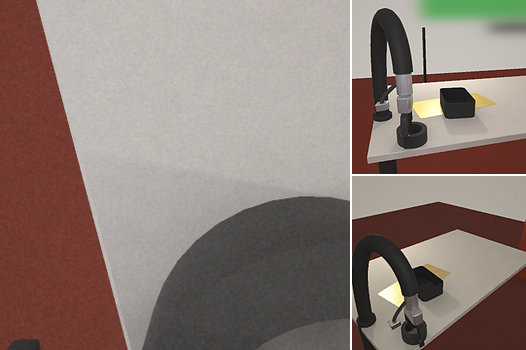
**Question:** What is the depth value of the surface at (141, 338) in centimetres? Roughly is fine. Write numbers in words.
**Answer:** Sixteen centimetres.

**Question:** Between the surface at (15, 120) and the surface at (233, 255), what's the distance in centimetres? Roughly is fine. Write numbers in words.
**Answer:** One hundred one centimetres.

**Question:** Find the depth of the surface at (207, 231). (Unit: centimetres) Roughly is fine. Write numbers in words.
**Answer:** Fifteen centimetres.

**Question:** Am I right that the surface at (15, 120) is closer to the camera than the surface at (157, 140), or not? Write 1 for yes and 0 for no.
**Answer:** 0

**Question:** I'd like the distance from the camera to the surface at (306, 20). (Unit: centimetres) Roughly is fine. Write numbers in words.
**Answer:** Thirteen centimetres.

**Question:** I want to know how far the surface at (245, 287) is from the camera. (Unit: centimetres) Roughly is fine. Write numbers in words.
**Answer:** Ten centimetres.

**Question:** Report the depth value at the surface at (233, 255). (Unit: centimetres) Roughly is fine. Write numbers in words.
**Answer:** Eleven centimetres.

